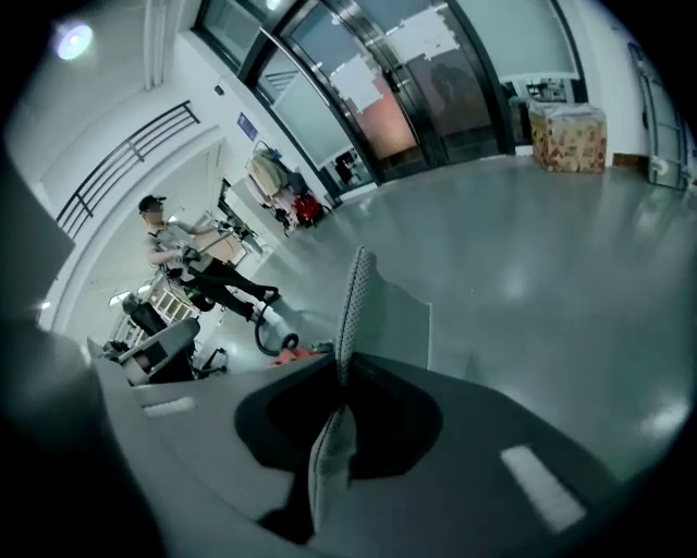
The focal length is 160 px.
- real distance the spot at pixel (296, 295) to the spot at pixel (289, 215) (m): 1.76
- 3D distance between the spot at pixel (425, 226) and the spot at pixel (432, 284) (m): 0.50
- the spot at pixel (257, 223)/the spot at pixel (300, 209) closer to camera: spot at pixel (300, 209)
